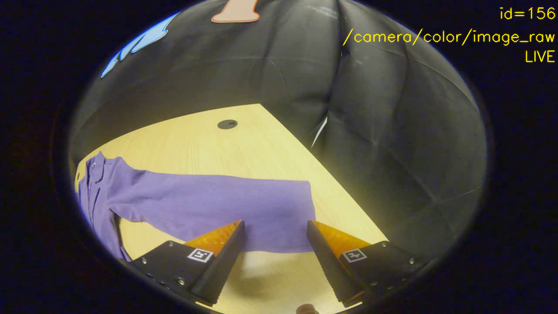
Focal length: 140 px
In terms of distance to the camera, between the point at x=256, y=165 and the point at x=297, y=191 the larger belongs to the point at x=256, y=165.
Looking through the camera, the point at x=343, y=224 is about 15.0 centimeters away.
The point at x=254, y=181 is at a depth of 19.2 centimeters.
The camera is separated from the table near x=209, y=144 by 25.3 centimeters.
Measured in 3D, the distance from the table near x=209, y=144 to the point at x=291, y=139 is 17.1 centimeters.
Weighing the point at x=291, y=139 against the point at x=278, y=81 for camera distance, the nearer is the point at x=291, y=139.
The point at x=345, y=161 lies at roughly 52.3 centimeters from the camera.
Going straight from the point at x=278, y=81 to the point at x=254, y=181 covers 43.4 centimeters.
